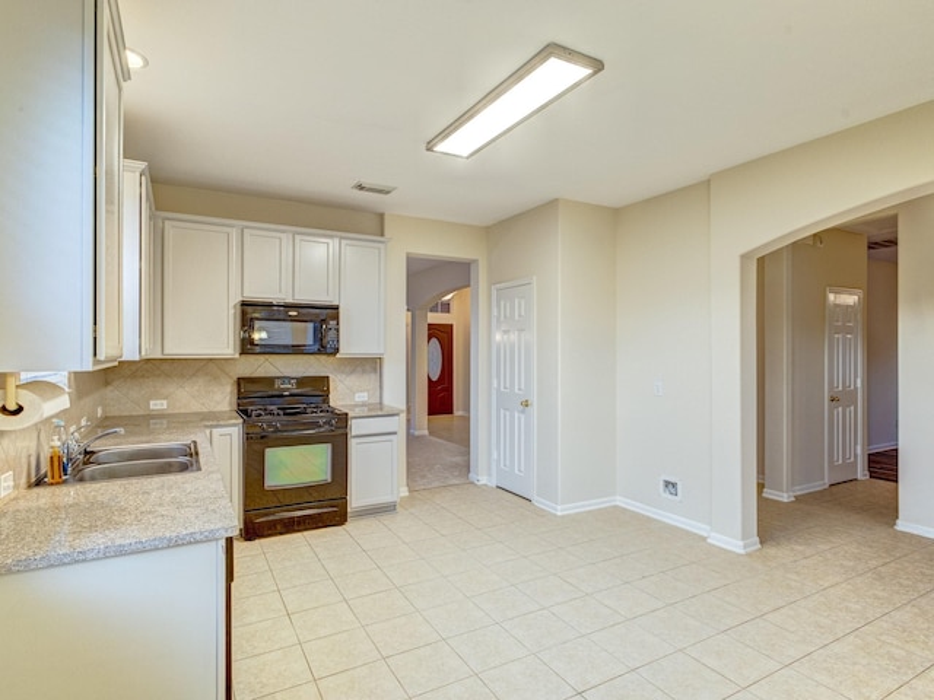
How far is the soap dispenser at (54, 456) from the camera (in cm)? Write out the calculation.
Edges: (55, 434), (55, 484)
True span: about 21.0 cm
Span in the image = 484 - 434 = 50 px
Focal length: about 520 px
Distance = focal length * true span / span in the image = 520 * 21.0 / 50 = 218.4 cm
